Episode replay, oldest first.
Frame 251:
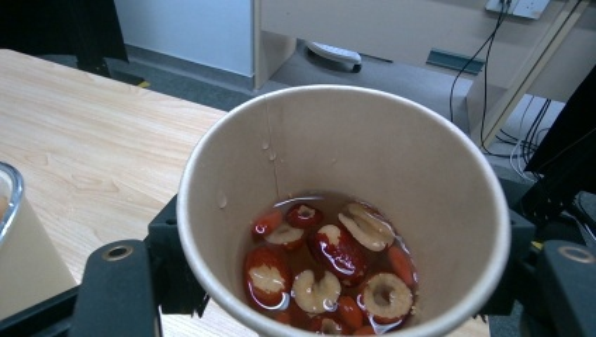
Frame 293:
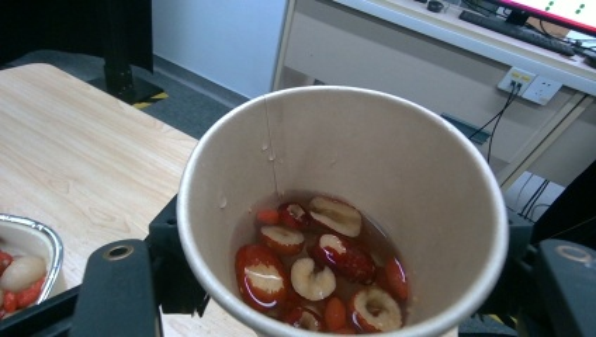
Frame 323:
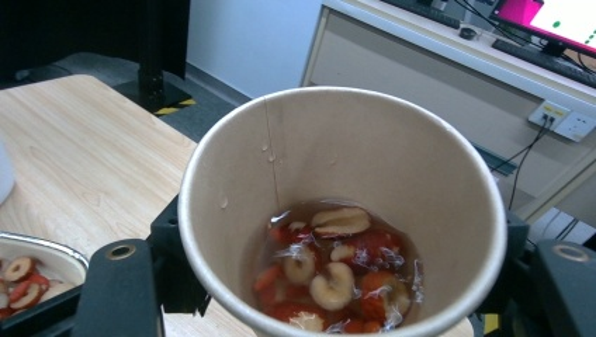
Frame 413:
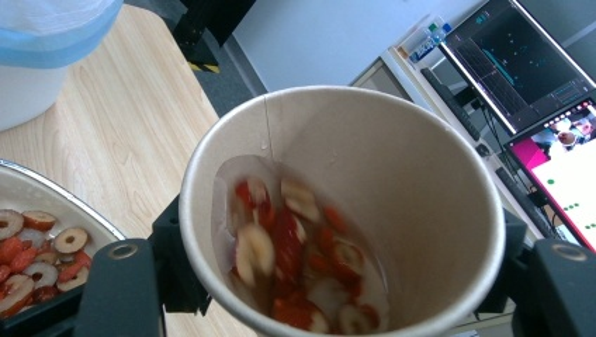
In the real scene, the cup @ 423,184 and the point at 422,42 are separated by 146.4 centimetres, point to point.
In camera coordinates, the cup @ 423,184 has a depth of 9.5 centimetres.
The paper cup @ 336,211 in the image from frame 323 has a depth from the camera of 13.0 centimetres.
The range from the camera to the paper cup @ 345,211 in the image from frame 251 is 12.5 centimetres.
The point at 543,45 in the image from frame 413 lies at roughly 134.0 centimetres from the camera.
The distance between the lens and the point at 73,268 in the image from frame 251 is 26.6 centimetres.
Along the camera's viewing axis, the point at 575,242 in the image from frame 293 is 100.2 centimetres out.
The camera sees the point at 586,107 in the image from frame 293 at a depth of 105.7 centimetres.
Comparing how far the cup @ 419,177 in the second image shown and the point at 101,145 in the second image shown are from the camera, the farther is the point at 101,145 in the second image shown.
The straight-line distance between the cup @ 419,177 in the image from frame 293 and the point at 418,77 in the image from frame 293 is 129.4 centimetres.
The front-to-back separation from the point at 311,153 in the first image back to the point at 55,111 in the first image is 30.0 centimetres.
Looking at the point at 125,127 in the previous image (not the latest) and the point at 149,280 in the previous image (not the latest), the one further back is the point at 125,127 in the previous image (not the latest).
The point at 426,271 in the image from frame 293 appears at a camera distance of 9.1 centimetres.
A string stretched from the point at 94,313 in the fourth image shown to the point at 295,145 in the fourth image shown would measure 7.8 centimetres.
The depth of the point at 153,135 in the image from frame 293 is 48.4 centimetres.
